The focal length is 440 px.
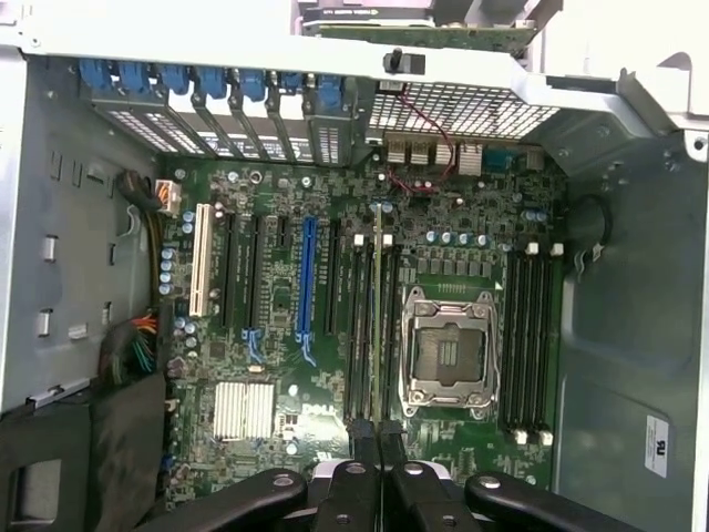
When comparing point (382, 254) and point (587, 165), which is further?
point (382, 254)

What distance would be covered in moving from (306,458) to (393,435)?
244mm

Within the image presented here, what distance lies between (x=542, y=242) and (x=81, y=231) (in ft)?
1.067

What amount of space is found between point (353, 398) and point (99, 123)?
0.256 m

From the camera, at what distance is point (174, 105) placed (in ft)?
0.789

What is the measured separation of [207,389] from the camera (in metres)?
0.341

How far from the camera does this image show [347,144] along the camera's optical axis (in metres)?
0.285

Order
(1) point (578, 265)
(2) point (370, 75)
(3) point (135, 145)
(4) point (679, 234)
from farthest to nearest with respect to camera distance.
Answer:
(1) point (578, 265) → (3) point (135, 145) → (4) point (679, 234) → (2) point (370, 75)

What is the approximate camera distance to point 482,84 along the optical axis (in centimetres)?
20.1

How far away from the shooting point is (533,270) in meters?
0.349

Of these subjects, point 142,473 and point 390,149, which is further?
point 390,149

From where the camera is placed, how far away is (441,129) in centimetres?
30.3

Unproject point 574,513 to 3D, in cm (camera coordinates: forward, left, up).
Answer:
(8.2, -4.2, -4.6)

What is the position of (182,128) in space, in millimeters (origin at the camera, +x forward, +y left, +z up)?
(274, 108, 90)

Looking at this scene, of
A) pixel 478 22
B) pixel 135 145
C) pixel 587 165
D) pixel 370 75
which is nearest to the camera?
pixel 370 75

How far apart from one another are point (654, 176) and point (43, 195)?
0.332 m

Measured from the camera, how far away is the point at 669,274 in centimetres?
23.5

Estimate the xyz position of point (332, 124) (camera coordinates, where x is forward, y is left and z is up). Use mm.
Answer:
(248, 12, 83)

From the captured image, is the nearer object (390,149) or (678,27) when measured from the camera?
(390,149)

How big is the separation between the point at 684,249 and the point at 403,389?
207 millimetres

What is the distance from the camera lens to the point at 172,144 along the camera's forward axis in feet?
1.020

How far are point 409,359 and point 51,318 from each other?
23.9 cm

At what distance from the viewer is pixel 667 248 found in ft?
0.779
